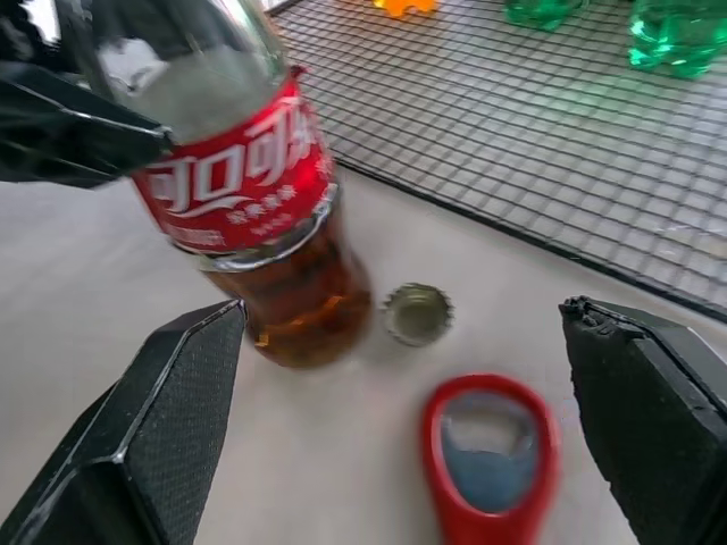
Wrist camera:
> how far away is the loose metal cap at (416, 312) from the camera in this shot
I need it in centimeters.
18.2 centimeters or so.
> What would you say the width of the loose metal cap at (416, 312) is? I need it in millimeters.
I'd estimate 27 millimeters.
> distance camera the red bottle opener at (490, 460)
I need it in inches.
Roughly 5.7 inches from the viewpoint.
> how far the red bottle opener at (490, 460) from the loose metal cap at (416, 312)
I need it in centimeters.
Approximately 6.1 centimeters.
